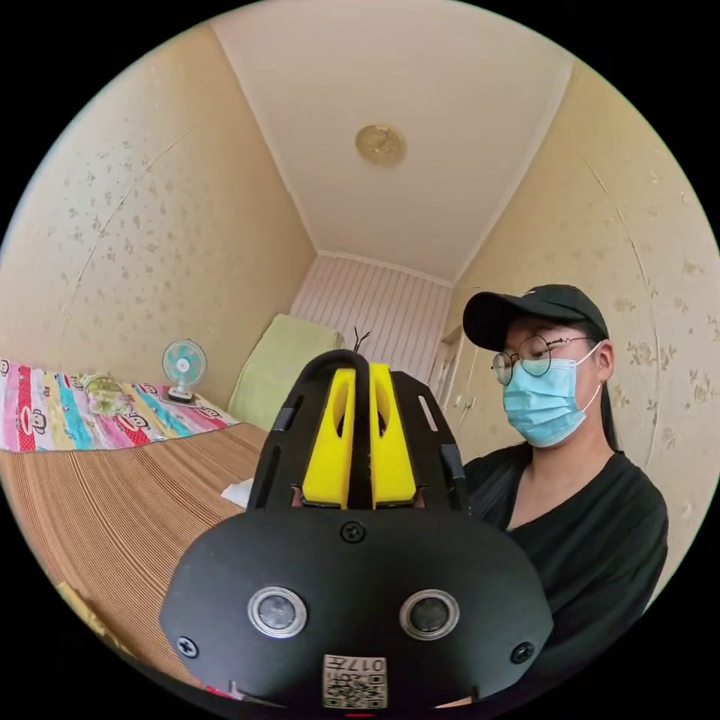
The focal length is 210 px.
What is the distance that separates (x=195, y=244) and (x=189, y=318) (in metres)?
0.547

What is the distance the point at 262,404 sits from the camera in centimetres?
200.7

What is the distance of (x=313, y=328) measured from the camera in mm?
2247

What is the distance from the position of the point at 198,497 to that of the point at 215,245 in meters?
1.627

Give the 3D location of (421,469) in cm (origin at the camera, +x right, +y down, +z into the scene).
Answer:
(2.0, 3.6, 6.8)

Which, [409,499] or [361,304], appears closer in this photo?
[409,499]

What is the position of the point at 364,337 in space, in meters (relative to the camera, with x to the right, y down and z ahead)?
(0.000, -0.364, 2.529)

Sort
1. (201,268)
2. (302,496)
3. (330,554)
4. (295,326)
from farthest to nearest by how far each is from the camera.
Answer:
(295,326), (201,268), (302,496), (330,554)

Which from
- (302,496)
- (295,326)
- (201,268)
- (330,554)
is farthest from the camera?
(295,326)

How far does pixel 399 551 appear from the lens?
0.135ft

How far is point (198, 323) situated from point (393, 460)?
6.094ft

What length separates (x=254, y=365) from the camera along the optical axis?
2.089 m

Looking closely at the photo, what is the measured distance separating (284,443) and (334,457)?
2.1 centimetres

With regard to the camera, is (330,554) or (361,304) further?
(361,304)

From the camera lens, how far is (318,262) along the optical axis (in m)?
2.686

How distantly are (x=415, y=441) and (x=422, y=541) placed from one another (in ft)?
0.127

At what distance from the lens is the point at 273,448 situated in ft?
0.238

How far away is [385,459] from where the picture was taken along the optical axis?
7.1 cm

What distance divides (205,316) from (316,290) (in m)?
1.528

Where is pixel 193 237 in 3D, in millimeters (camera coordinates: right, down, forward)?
(-1167, -890, 991)

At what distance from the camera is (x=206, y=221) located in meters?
1.019

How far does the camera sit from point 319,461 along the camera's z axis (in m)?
0.069

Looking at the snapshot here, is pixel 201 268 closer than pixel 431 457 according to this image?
No
